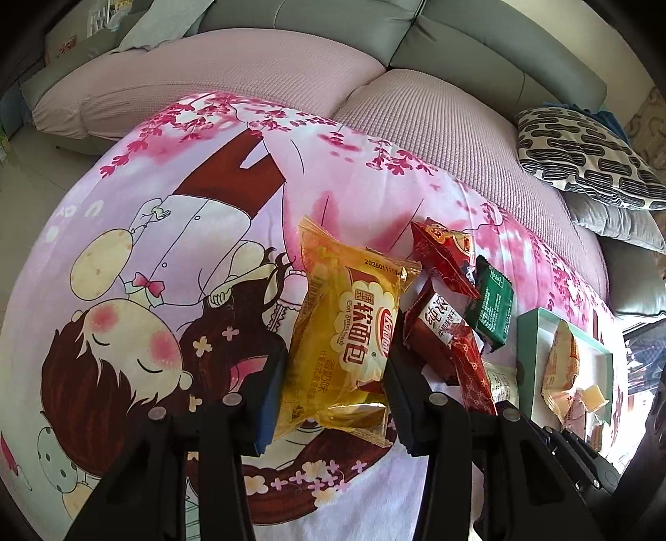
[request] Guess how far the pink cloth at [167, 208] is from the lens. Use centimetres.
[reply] Its depth is about 16.7 centimetres.
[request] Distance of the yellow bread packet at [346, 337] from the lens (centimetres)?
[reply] That's 9.5 centimetres.
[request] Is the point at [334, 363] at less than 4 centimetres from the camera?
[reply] No
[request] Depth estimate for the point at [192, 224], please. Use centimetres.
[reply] Estimated at 16.8 centimetres.
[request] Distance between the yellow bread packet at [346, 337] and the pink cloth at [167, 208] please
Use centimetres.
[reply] roughly 17.5 centimetres
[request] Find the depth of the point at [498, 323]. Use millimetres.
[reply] That's 184 millimetres.
